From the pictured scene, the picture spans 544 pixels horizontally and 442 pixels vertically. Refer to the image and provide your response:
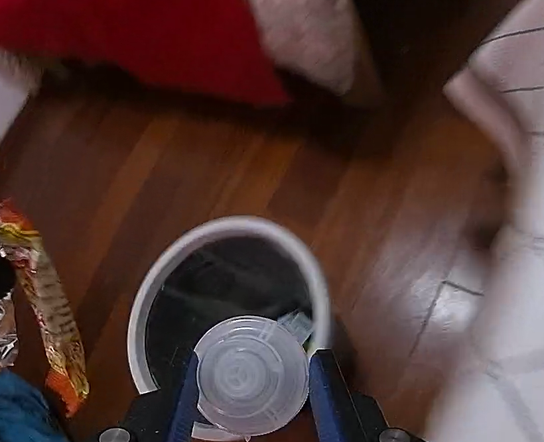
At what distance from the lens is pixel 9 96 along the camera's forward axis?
1463 mm

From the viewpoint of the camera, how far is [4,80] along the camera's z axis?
1.413m

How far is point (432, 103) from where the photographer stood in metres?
0.744

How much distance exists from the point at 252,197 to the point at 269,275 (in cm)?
30.1

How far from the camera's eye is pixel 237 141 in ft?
2.989

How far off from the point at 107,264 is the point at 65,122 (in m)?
0.719

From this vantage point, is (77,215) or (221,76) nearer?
(221,76)

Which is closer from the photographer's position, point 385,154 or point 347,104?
point 385,154

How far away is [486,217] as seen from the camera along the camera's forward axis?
612 millimetres

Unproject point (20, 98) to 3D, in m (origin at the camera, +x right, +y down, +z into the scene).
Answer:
(-1.093, -0.568, 1.509)

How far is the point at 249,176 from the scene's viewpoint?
85.3 centimetres

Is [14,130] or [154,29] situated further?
[14,130]

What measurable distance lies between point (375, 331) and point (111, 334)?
1.870ft

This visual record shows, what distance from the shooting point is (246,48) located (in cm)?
67.4

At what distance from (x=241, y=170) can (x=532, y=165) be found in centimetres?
69.9

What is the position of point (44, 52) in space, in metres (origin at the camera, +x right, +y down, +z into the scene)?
(-0.746, -0.585, 1.138)

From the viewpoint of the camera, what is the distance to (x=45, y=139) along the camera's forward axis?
1364 millimetres

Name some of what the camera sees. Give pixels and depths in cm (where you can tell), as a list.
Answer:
- clear plastic cup [250, 376]
- bag [51, 310]
- bin [230, 230]: 47.8 cm
